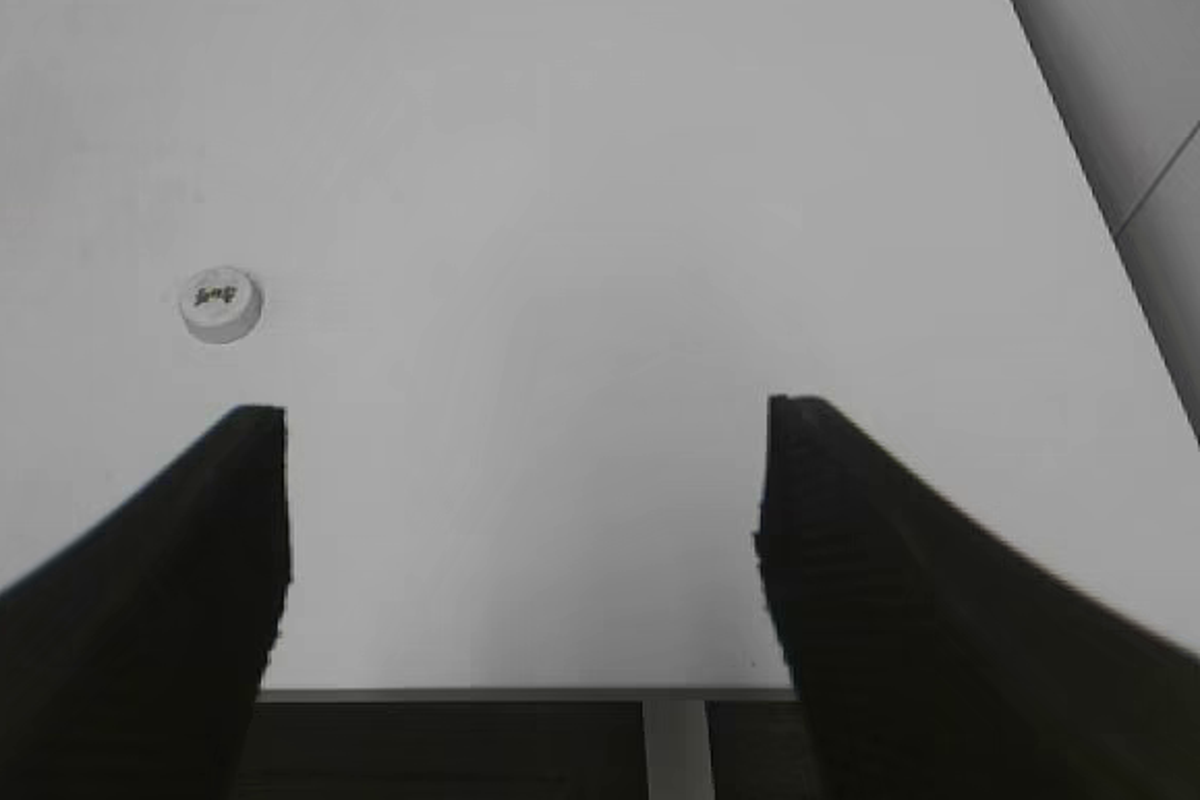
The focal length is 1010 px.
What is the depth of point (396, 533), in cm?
36.7
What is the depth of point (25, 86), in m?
0.49
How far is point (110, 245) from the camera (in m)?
0.44
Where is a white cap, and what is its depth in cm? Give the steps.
Position in the image: (220, 301)
Edges: (181, 305), (260, 305)
Apparent span = 260 − 181 = 79 px
Real span ≈ 3.1 cm
Distance = focal length × real span ÷ apparent span = 1010 × 3.1 ÷ 79 = 39.6 cm
